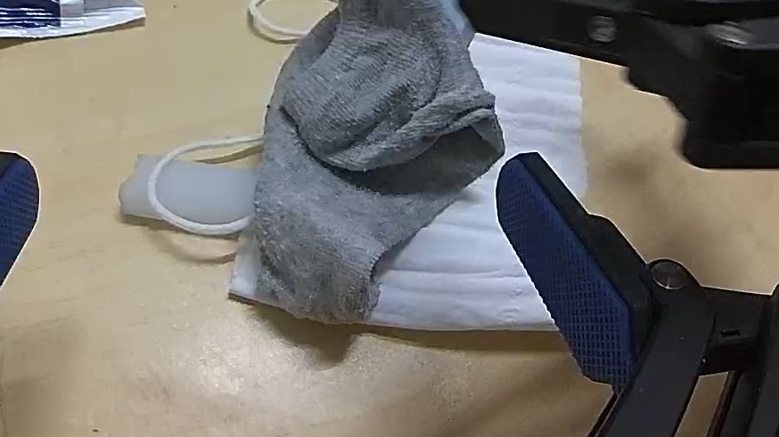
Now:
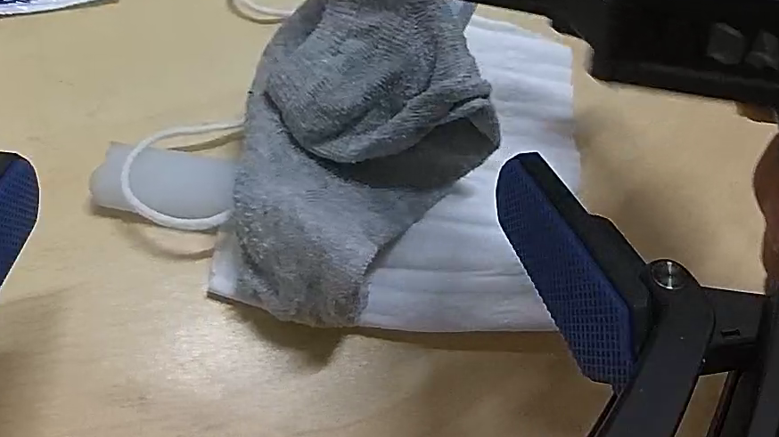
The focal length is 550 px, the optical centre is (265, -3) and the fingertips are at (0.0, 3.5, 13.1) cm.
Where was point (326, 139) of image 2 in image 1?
[339, 149]
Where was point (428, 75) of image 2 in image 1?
[434, 87]
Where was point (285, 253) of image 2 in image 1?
[300, 253]
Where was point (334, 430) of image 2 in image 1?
[345, 423]
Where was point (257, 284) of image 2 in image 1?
[274, 284]
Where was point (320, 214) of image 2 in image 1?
[331, 217]
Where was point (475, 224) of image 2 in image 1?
[481, 229]
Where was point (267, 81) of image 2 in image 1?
[284, 97]
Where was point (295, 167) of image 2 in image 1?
[310, 176]
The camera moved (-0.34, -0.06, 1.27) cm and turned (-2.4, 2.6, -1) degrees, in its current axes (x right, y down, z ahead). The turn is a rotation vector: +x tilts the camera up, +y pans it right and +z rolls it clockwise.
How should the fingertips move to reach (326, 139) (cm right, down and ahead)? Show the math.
Same point in image 1: (339, 149)
Lens distortion: small
Corrected for the turn = (339, 149) rotated by (2.4, -2.6, 1) degrees = (311, 125)
Disparity in x = 311 − 326 = -15 px
Pixels from centre = 311 − 265 = 46 px
Depth = (focal length × move right − pixels from centre × move ahead) ÷ disparity = (550 × (-0.34) − 46 × 1.27) ÷ (-15) = (-187 − 58.42) ÷ (-15) = -245.42 ÷ (-15) = 16.4 cm
Right of the camera = (x − centre x) × depth ÷ focal length = (326 − 265) × 16.4 ÷ 550 = 1.8 cm
Down from the camera = (y − centre y) × depth ÷ focal length = (139 − (-3)) × 16.4 ÷ 550 = 4.2 cm
From the fingertips = (right, down, depth) − fingertips = (1.8, 4.2, 16.4) − (0.0, 3.5, 13.1) = (1.8, 0.7, 3.3) cm
Is that point where the fingertips would close? no
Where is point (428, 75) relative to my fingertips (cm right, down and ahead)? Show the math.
Same point in image 1: (434, 87)
Lens distortion: small
Corrected for the turn = (434, 87) rotated by (2.4, -2.6, 1) degrees = (405, 65)
Disparity in x = 405 − 428 = -23 px
Pixels from centre = 405 − 265 = 140 px
Depth = (focal length × move right − pixels from centre × move ahead) ÷ disparity = (550 × (-0.34) − 140 × 1.27) ÷ (-23) = (-187 − 177.8) ÷ (-23) = -364.8 ÷ (-23) = 15.9 cm
Right of the camera ≈ 4.9 cm
Down from the camera ≈ 2.3 cm
From the fingertips = (right, down, depth) − fingertips = (4.9, 2.3, 15.9) − (0.0, 3.5, 13.1) = (4.9, -1.2, 2.8) cm
Is that point where the fingertips would close? no
